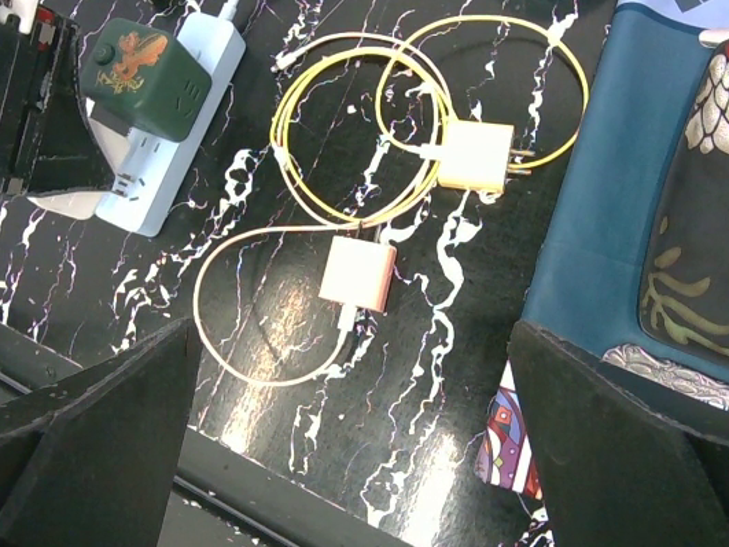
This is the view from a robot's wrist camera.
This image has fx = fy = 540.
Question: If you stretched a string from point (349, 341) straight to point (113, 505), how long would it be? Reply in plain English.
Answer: The actual distance between point (349, 341) and point (113, 505) is close to 273 mm.

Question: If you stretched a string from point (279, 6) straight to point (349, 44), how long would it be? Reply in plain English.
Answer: The actual distance between point (279, 6) and point (349, 44) is close to 71 mm.

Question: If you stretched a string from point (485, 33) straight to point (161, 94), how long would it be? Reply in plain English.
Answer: The actual distance between point (485, 33) and point (161, 94) is close to 228 mm.

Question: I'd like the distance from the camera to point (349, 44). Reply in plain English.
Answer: From the viewpoint of this photo, point (349, 44) is 402 mm away.

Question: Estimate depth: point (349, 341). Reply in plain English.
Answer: The camera is separated from point (349, 341) by 368 mm.

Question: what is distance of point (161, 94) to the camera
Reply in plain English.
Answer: Seen from the camera, point (161, 94) lies at a depth of 341 mm.

